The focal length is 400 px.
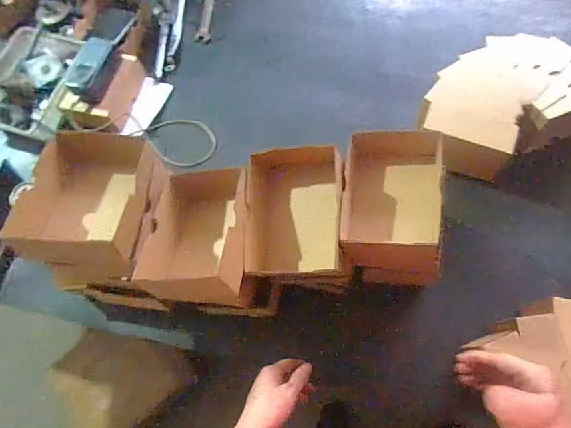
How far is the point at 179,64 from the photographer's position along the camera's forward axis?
3.186 feet

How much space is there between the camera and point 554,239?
2.223 feet

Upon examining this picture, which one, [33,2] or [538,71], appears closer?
[538,71]

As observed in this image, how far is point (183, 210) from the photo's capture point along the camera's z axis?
58.5 cm

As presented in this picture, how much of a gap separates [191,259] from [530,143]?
61.8 cm

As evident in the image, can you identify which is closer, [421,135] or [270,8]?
[421,135]

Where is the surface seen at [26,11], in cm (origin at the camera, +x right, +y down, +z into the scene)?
(-61.9, -48.8, 103.8)

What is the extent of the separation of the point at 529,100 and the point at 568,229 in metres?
0.25

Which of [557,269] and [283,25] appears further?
[283,25]

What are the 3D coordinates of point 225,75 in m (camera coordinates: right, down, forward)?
(-0.139, -0.327, 0.967)

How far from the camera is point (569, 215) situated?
0.67m

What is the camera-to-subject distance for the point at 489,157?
702 mm

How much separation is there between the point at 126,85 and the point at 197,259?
0.51 meters

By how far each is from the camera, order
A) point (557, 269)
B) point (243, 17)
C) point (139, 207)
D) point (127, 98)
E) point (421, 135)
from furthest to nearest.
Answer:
point (243, 17) > point (127, 98) > point (557, 269) > point (421, 135) > point (139, 207)

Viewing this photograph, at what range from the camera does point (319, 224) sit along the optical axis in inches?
21.99

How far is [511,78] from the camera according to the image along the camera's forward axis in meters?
0.74

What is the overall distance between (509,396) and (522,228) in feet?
1.52

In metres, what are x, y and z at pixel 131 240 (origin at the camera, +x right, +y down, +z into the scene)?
(-0.185, 0.033, 0.499)

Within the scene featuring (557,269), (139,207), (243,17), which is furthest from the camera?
(243,17)

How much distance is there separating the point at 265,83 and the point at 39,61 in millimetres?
484

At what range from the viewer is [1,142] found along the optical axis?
0.98 m

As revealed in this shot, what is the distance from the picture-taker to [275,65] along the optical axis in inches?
38.11

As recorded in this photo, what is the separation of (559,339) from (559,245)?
21.0 cm
